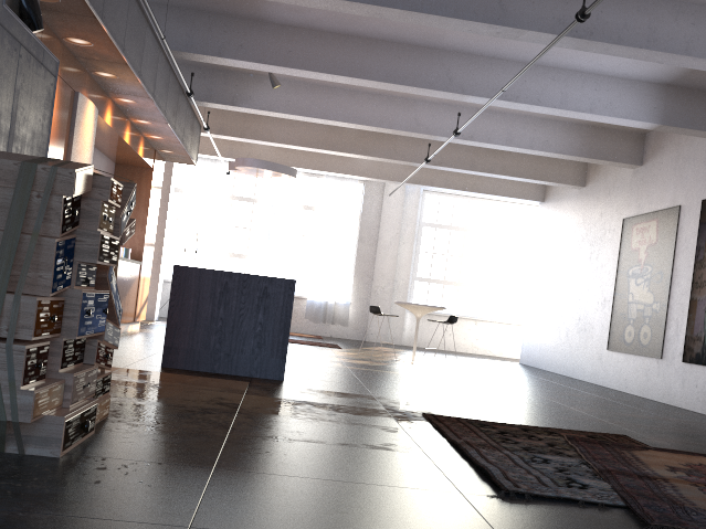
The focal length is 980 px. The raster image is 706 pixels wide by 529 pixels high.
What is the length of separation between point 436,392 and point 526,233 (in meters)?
14.3

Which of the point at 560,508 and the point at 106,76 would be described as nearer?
the point at 560,508

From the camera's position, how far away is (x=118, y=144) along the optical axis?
41.1 feet

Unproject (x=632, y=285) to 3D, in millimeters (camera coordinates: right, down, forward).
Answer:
(4231, 315, 14607)

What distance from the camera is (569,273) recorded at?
18.1 metres

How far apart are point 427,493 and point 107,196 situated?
2.03 m

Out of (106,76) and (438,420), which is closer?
(438,420)

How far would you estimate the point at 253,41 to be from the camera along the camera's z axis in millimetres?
11665

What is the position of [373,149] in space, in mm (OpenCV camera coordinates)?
(379, -2043, 17566)

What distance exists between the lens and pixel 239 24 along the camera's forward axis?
11660mm

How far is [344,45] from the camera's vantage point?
11.7m

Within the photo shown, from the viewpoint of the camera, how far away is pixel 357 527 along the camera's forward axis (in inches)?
135

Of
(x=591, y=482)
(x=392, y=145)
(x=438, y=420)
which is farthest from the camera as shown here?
(x=392, y=145)

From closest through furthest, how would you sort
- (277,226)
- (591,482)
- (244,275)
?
(591,482) < (244,275) < (277,226)

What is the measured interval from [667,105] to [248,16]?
17.0 ft

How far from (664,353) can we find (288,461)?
374 inches

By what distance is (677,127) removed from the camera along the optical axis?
473 inches

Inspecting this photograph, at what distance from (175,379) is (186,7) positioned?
206 inches

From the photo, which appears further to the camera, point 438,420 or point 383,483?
point 438,420

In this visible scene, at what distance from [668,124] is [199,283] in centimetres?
630

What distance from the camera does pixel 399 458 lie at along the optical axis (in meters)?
5.16

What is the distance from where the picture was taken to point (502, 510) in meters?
4.03

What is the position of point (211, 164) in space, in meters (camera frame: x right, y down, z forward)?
(-3.25, -2.31, 22.92)
